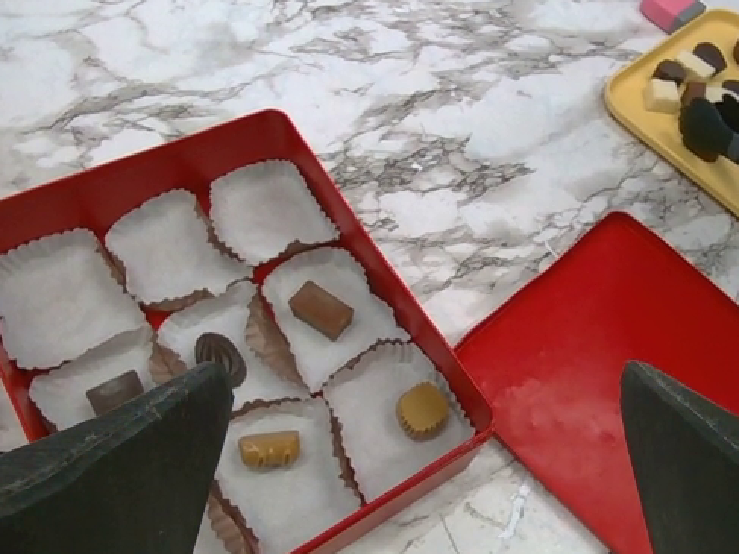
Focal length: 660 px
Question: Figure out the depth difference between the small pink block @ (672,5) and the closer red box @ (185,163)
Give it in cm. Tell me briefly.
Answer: The gap is 16.6 centimetres.

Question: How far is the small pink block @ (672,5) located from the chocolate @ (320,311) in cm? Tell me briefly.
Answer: That's roughly 46.4 centimetres.

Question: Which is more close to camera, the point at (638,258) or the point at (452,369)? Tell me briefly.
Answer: The point at (452,369) is in front.

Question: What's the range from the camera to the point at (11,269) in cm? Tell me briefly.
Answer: Depth: 40.5 centimetres.

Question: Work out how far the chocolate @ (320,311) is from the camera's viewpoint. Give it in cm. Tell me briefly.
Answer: Close to 40.6 centimetres.

